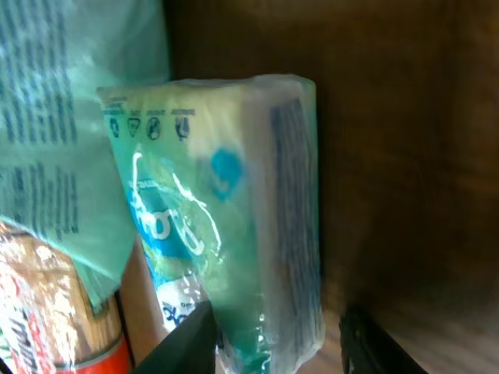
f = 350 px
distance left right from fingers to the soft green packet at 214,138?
0.012 m left

